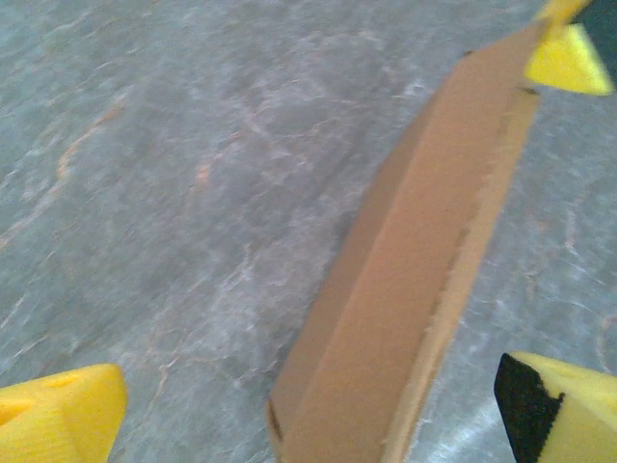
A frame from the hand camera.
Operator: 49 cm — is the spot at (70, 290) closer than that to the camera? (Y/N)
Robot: Y
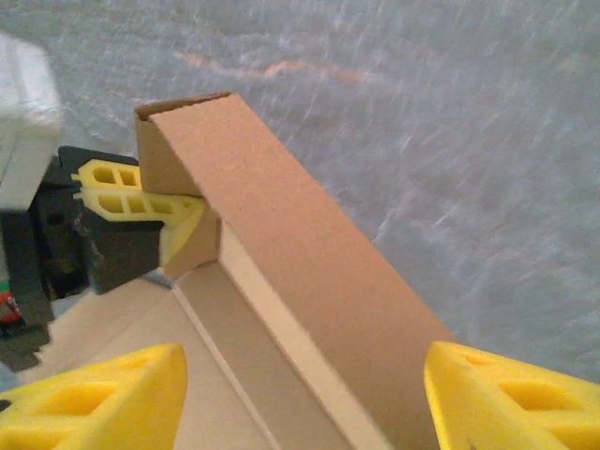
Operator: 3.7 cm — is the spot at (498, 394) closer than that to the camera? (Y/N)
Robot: N
